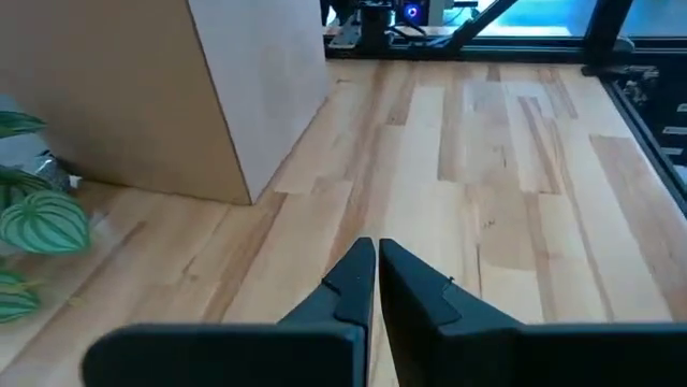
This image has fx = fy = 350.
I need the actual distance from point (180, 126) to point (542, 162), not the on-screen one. About 389 mm
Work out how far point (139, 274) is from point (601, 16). About 686 mm
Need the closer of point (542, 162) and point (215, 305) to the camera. Point (215, 305)
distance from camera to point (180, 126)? About 331 mm
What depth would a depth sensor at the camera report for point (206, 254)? About 337 mm
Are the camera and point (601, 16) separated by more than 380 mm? Yes
